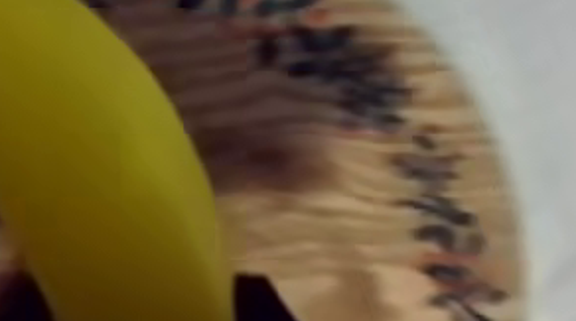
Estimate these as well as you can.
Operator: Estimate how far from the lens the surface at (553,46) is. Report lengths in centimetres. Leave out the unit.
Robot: 21.9
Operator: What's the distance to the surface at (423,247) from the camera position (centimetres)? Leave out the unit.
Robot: 21.4
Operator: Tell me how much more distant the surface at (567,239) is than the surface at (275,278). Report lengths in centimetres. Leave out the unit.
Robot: 4.3
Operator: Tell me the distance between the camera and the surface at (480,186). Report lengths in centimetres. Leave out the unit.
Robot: 21.2
